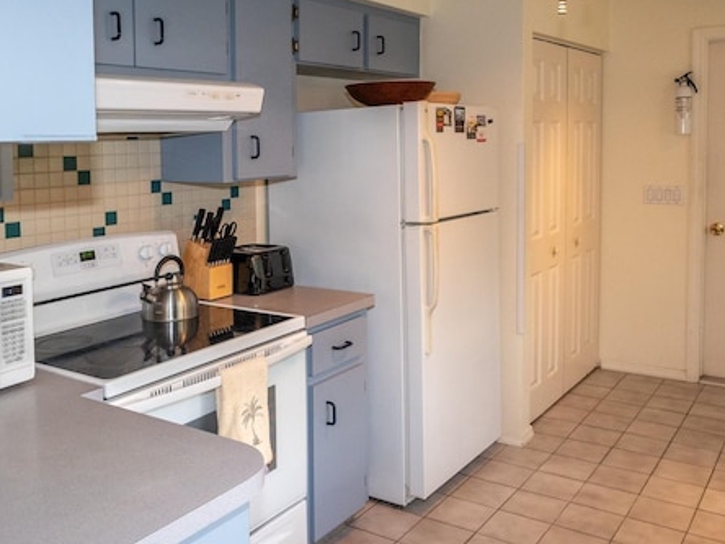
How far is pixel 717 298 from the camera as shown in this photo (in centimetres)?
484

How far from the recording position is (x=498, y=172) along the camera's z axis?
3692 millimetres

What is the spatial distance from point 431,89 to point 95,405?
1985 millimetres

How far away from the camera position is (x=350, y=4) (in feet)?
11.0

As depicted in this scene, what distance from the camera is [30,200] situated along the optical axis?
2.49 metres

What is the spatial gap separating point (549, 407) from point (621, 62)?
2102 millimetres

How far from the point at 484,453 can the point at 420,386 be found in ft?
2.82

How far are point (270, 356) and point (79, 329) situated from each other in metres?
0.62

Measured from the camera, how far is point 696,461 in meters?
3.71

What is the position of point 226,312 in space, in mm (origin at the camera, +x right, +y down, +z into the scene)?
(-466, 139, 2727)

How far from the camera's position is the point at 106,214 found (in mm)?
2762

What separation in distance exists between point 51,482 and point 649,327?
4.33 meters

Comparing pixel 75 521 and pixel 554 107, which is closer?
pixel 75 521

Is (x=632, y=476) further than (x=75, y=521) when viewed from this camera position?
Yes

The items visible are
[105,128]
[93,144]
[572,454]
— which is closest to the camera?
[105,128]

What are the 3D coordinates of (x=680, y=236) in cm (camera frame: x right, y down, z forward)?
(187, -21, 485)

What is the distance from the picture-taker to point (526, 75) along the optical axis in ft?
12.3

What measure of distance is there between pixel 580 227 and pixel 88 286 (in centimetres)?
308

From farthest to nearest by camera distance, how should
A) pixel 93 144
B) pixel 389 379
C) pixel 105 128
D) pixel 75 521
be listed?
pixel 389 379, pixel 93 144, pixel 105 128, pixel 75 521

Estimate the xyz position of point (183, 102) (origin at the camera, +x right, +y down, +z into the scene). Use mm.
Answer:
(-507, -481, 2270)

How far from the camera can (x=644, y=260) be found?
196 inches

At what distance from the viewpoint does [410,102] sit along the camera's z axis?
3.15 m

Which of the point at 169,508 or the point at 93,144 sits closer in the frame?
the point at 169,508
